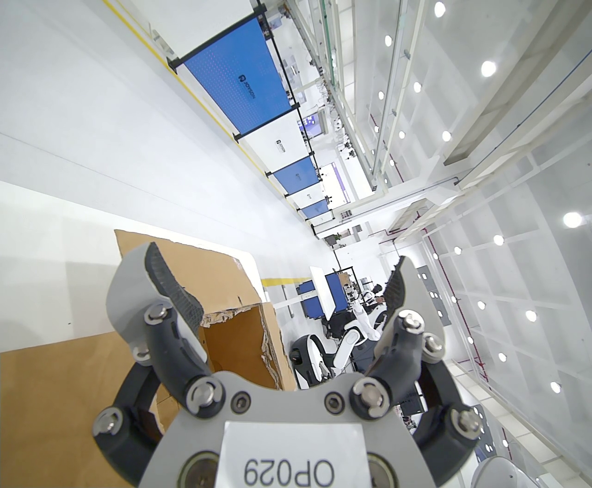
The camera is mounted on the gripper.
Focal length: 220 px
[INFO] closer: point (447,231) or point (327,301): point (327,301)
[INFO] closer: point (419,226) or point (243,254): point (243,254)
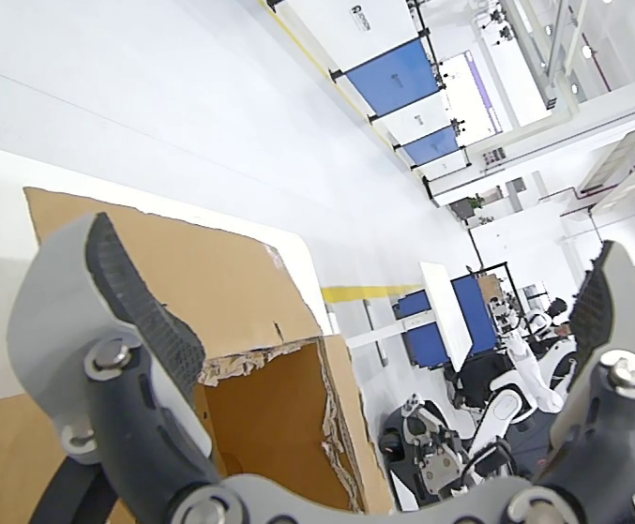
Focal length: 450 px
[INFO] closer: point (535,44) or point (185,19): point (185,19)
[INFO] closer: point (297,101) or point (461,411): point (297,101)
